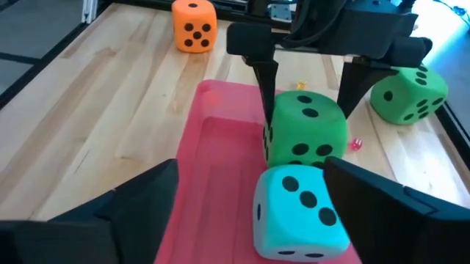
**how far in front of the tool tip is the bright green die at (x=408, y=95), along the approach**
10.9 inches

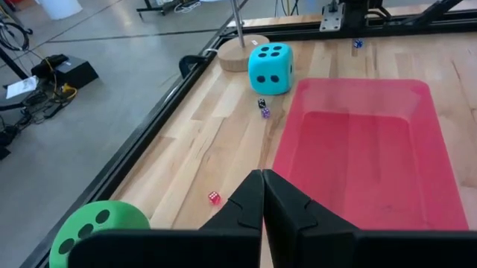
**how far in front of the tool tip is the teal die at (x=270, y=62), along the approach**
15.1 inches

